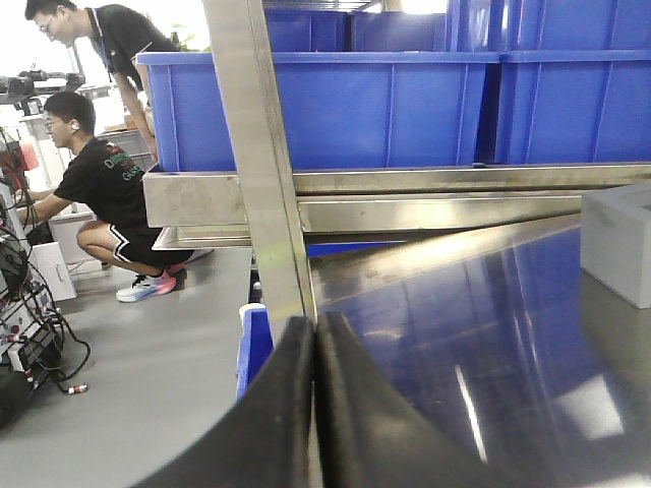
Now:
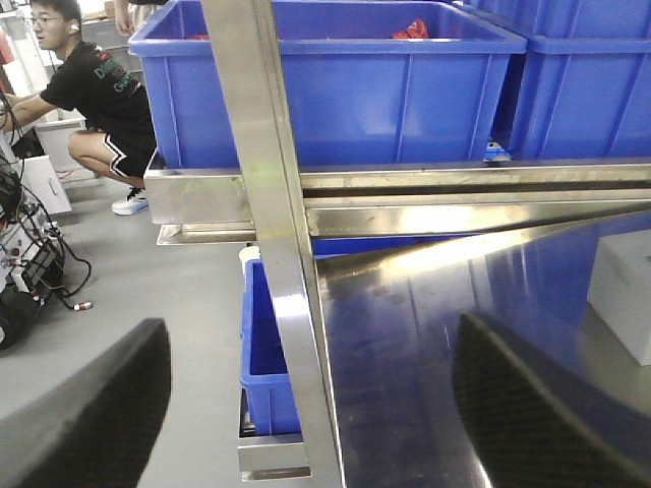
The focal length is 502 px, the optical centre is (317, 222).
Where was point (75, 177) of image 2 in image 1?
[83, 270]
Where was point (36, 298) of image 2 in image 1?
[30, 379]
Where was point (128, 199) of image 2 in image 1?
[133, 286]
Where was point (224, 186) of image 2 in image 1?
[219, 186]
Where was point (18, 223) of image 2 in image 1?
[21, 300]
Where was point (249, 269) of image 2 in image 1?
[248, 317]
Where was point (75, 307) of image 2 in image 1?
[70, 390]
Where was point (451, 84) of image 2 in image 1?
[433, 95]
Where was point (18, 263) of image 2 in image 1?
[16, 340]
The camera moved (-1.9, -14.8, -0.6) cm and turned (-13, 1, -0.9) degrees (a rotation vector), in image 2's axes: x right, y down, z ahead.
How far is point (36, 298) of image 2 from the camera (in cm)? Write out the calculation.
Same point in image 1: (30, 379)
Lens distortion: small
Corrected for the turn = (30, 379) rotated by (13, -1, 0.9) degrees = (29, 257)
Shift in y = 257 - 298 = -41 px
Pixels from centre = 257 - 222 = 35 px
Depth = (focal length * move down - pixels from centre * move ahead) / shift = (502 * (-14.8) - 35 * (-0.6)) / (-41) = (-7429.6 - (-21)) / (-41) = -7408.6 / (-41) = 180.7 cm
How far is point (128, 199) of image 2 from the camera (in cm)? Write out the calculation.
Same point in image 1: (133, 286)
Lens distortion: small
Corrected for the turn = (133, 286) rotated by (13, -1, 0.9) degrees = (123, 169)
Shift in y = 169 - 199 = -30 px
Pixels from centre = 169 - 222 = -53 px
Depth = (focal length * move down - pixels from centre * move ahead) / shift = (502 * (-14.8) - (-53) * (-0.6)) / (-30) = (-7429.6 - 31.8) / (-30) = -7461.4 / (-30) = 248.7 cm
